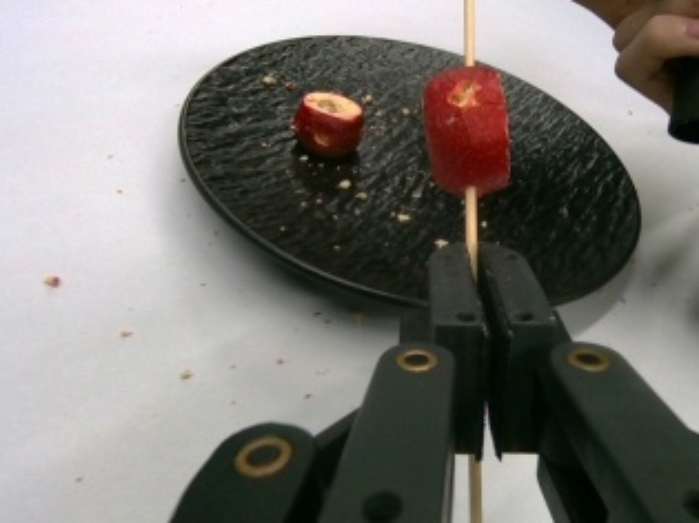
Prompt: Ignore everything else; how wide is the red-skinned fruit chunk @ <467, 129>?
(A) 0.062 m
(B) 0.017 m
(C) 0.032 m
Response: B

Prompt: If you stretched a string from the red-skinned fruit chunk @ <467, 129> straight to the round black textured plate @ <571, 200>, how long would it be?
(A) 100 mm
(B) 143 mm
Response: B

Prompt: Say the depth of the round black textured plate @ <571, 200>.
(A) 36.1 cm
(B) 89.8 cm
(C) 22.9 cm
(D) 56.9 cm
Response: C

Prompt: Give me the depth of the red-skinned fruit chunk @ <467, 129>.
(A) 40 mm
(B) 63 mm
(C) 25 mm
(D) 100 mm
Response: D

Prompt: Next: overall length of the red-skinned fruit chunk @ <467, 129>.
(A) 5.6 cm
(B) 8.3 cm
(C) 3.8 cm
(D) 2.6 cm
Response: D

